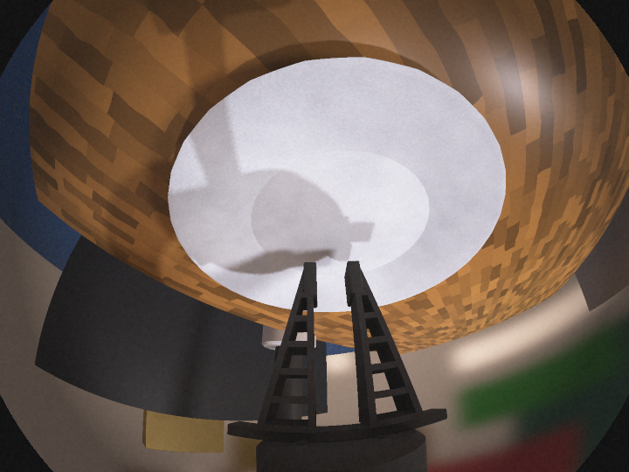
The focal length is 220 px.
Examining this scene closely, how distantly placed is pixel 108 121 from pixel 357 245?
0.157 m

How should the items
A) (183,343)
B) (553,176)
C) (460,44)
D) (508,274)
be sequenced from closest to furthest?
(460,44) → (553,176) → (508,274) → (183,343)

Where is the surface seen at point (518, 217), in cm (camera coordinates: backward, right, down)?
(-11.5, 15.6, -1.4)

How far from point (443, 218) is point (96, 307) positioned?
582 millimetres

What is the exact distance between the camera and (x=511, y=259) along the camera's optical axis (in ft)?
0.538

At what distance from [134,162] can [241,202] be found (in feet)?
0.214

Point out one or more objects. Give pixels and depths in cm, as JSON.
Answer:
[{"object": "plate", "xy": [337, 183], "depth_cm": 9.6}]

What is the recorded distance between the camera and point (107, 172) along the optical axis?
0.276 ft

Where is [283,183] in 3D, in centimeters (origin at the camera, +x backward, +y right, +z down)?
(-9.6, -1.4, -2.3)

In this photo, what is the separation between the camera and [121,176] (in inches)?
3.47

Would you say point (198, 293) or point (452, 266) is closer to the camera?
point (452, 266)

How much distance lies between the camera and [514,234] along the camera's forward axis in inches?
5.20

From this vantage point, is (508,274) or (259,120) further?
(508,274)

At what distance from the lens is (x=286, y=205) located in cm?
10.7

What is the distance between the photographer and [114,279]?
1.115 feet

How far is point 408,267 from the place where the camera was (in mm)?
146

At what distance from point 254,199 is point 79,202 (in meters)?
0.154

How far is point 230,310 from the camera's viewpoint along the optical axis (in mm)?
244
